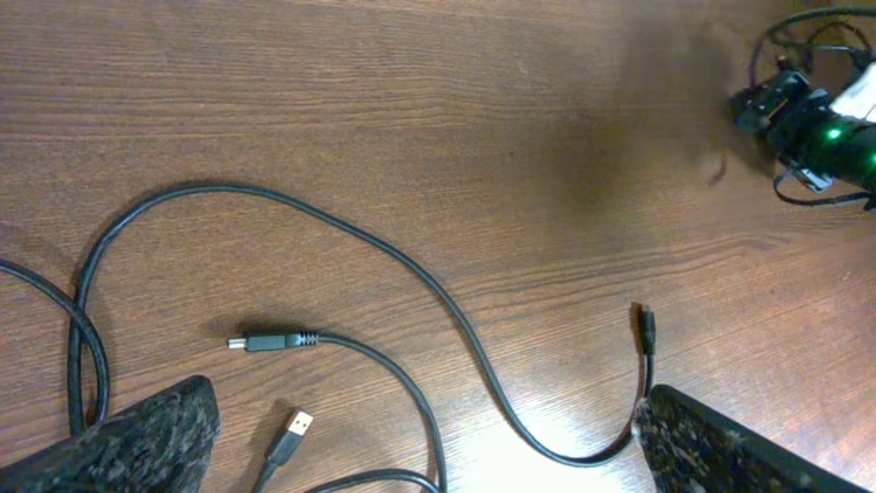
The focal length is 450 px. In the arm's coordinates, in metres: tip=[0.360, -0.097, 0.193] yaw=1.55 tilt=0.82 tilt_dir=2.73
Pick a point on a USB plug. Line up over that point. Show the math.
USB plug: at (294, 432)
Spot straight below the gripper: (310, 386)
Gap right in the picture ≈ -0.007 m
Gap up in the picture ≈ -0.026 m
Picture right, in the arm's axes = (cos(yaw), sin(yaw)) = (cos(1.55), sin(1.55)) = (0.021, 1.000)
Picture up, in the arm's axes = (-sin(yaw), cos(yaw)) = (-1.000, 0.021)
Move = gap right × picture right + gap up × picture up = -0.007 × (0.021, 1.000) + (-0.026) × (-1.000, 0.021) = (0.026, -0.008) m
Goal = tip + move = (0.360, -0.097) + (0.026, -0.008) = (0.386, -0.105) m
Distance to move = √(0.026² + (-0.008)²) = 0.027 m
Lined up before the move (within 0.02 m)? 0.027 ≥ 0.02, so no
